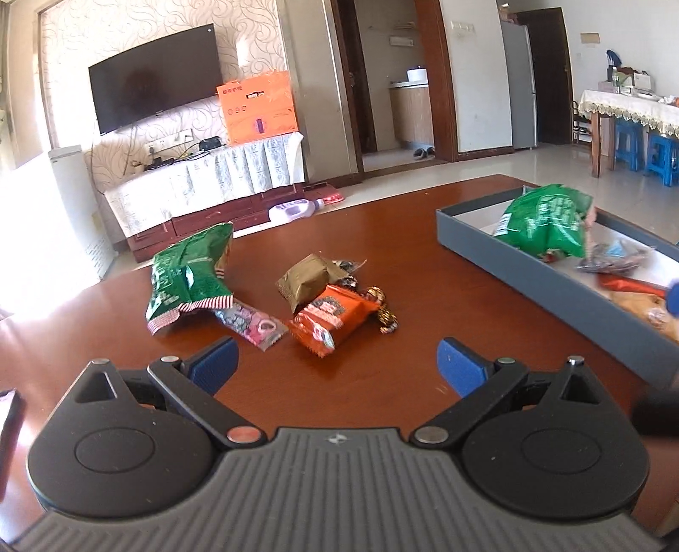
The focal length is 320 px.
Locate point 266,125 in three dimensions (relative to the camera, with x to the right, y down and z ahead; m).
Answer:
(-0.402, -0.796, 1.652)

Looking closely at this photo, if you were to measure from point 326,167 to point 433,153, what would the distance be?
1356 millimetres

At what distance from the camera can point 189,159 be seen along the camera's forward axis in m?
1.594

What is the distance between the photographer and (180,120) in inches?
71.41

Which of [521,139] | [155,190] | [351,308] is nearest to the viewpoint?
[351,308]

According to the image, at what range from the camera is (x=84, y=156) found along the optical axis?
5.301 feet

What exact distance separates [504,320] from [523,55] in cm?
359.2

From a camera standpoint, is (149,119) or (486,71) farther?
(486,71)

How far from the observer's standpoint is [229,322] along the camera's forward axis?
28.0cm

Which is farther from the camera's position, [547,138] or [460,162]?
[547,138]

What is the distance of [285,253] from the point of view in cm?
40.5

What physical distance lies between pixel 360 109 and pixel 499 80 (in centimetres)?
164.3

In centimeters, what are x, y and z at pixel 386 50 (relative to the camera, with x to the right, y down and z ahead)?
(60.3, -249.4, 301.4)

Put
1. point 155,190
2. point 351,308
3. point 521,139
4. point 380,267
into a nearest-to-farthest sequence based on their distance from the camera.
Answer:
point 351,308, point 380,267, point 155,190, point 521,139

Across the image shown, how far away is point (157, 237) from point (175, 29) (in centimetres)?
150.0

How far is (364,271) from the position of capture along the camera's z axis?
0.337 meters

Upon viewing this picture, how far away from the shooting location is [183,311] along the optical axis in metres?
0.304

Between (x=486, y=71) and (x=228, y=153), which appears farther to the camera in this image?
(x=486, y=71)

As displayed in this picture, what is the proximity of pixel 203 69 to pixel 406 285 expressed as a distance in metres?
2.124

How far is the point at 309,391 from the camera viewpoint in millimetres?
205

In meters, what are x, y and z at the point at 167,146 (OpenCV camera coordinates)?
(-1.185, -0.814, 1.855)

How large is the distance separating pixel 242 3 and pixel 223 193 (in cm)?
145.7

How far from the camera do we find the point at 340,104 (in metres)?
2.109
